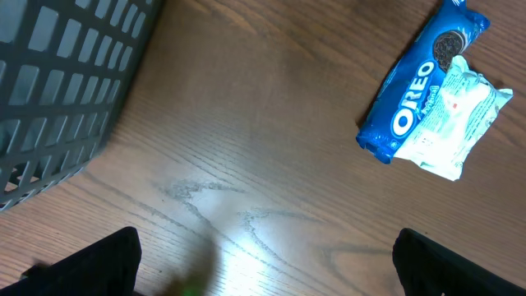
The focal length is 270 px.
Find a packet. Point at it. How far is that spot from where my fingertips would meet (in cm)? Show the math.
Where the fingertips would meet: pixel (261, 243), depth ≈ 9.5 cm
Packet: pixel (408, 94), depth ≈ 28.9 cm
Ahead = object depth - fingertip depth = 28.9 - 9.5 = 19.4 cm
Right of the fingertips ≈ 15.7 cm
Down from the fingertips ≈ -9.3 cm
Straight-line distance = √(ahead² + right² + down²) = √(19.4² + 15.7² + (-9.3)²) = 26.6 cm
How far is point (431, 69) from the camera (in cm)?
28.3
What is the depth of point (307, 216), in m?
0.345
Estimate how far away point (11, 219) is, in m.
0.347
